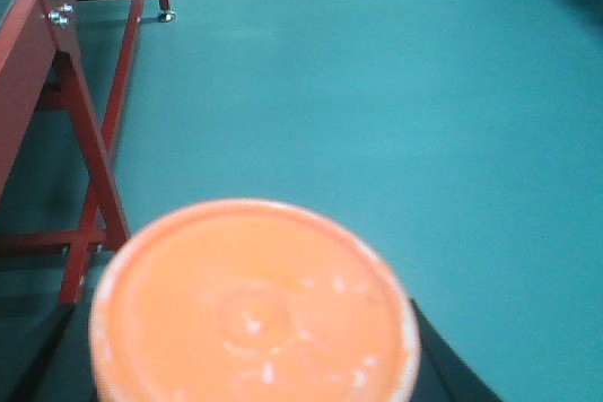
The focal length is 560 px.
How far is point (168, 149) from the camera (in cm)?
178.1
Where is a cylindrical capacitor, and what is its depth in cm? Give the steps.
Location: (253, 322)
Opposite edges: (89, 336), (418, 336)
Span in the image = 418 - 89 = 329 px
Actual span ~ 5.1 cm
Distance from the camera = focal length * actual span / span in the image = 560 * 5.1 / 329 = 8.7 cm
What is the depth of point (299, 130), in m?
1.789
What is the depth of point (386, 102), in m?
1.853
